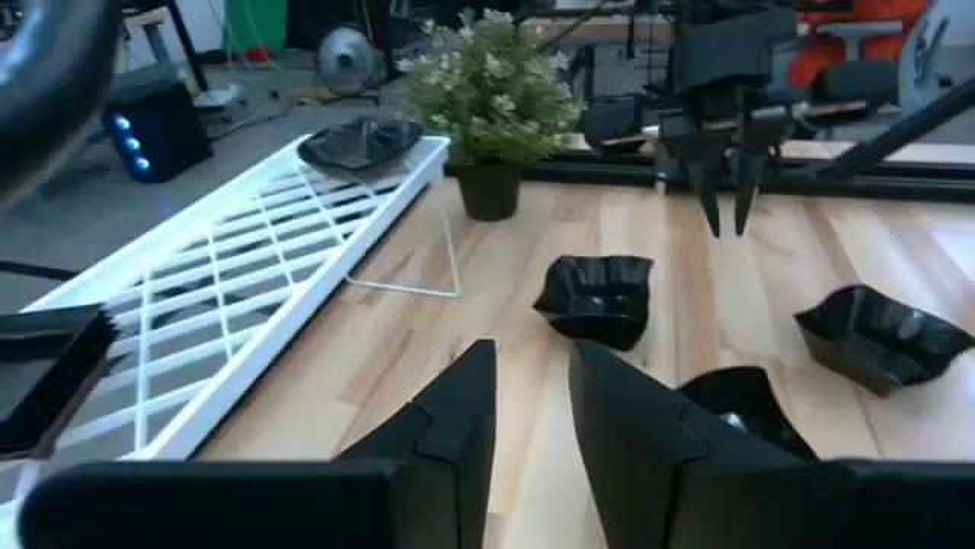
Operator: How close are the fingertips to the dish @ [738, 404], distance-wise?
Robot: 19.8 centimeters
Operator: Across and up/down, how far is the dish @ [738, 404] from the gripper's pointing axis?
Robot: right: 12.0 centimeters, down: 9.5 centimeters
